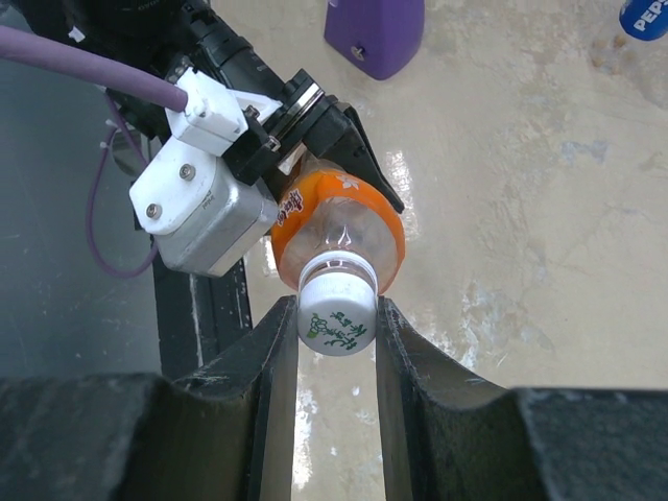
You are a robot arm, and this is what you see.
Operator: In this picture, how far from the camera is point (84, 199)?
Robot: 0.522 meters.
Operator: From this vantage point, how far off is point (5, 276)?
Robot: 0.508 meters.
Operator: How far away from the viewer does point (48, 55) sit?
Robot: 0.095 meters.
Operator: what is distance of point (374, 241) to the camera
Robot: 0.172 meters.
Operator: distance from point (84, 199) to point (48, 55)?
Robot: 0.502 meters.
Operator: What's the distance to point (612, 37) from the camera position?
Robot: 0.527 meters.
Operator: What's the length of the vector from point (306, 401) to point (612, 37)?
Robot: 0.663 meters.
